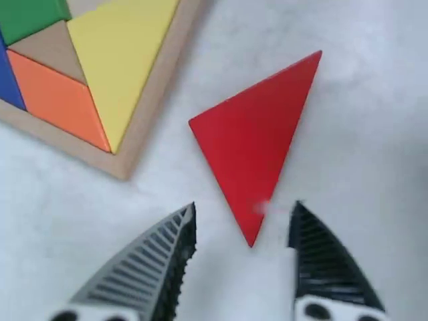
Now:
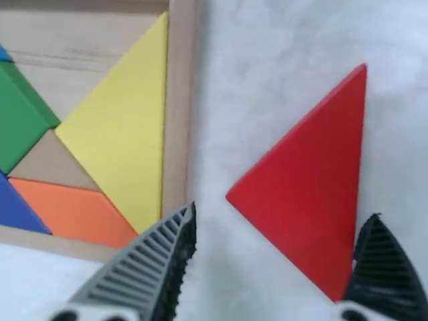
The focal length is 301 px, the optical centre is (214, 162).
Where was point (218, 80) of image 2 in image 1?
[213, 32]
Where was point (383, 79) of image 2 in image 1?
[330, 71]
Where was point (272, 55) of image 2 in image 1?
[259, 27]
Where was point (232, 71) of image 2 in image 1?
[226, 28]
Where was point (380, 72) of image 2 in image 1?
[330, 65]
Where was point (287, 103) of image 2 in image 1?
[258, 67]
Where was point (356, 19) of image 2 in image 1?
[325, 22]
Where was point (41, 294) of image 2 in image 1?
out of view
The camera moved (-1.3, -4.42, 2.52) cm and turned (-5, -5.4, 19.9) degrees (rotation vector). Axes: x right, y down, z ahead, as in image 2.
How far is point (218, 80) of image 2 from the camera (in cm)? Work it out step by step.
Same point in image 1: (213, 32)
Lens distortion: small
Corrected for the turn = (213, 32) rotated by (5, 5.4, -19.9) degrees = (191, 4)
Disparity in y = 4 - 80 = -76 px
Pixels from centre = 4 - 162 = -158 px
Depth = (focal length * move down - pixels from centre * move ahead) / disparity = (301 * (-4.42) - (-158) * 2.52) / (-76) = (-1330.42 - (-398.16)) / (-76) = -932.26 / (-76) = 12.3 cm
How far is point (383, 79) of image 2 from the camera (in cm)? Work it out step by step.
Same point in image 1: (330, 71)
Lens distortion: small
Corrected for the turn = (330, 71) rotated by (5, 5.4, -19.9) degrees = (322, -4)
Disparity in y = -4 - 79 = -83 px
Pixels from centre = -4 - 162 = -166 px
Depth = (focal length * move down - pixels from centre * move ahead) / disparity = (301 * (-4.42) - (-166) * 2.52) / (-83) = (-1330.42 - (-418.32)) / (-83) = -912.1 / (-83) = 11.0 cm
